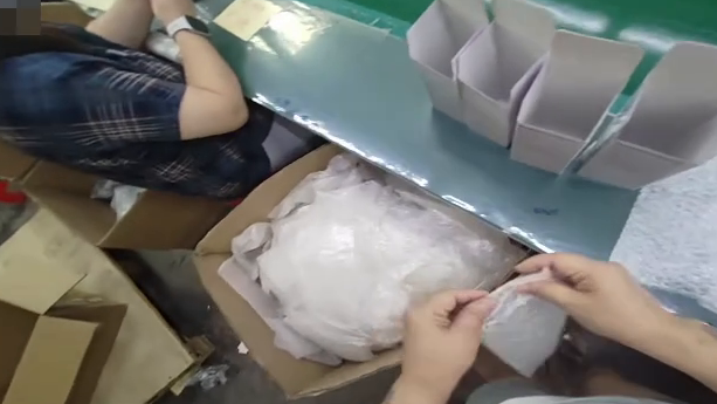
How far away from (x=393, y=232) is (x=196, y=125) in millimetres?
440

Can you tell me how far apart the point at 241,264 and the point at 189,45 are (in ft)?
1.921

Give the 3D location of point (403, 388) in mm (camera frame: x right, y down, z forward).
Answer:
(38, 209, 307)

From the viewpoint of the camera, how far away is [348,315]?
68.9cm

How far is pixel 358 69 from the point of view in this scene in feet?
5.060

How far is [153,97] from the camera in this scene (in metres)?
0.580

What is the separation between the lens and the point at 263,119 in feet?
2.854

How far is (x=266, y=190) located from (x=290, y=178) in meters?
0.059

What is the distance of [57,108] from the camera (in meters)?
0.526

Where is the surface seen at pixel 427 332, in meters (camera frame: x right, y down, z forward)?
(0.061, 0.151, 0.316)

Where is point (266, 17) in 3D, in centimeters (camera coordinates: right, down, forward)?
(-17.9, -47.8, 73.7)

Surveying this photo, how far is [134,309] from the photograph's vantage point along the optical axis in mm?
1498

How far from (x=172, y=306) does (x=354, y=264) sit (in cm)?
151.0

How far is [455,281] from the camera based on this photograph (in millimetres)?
685

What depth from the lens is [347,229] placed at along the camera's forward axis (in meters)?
0.723

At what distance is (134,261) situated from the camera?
185.6cm
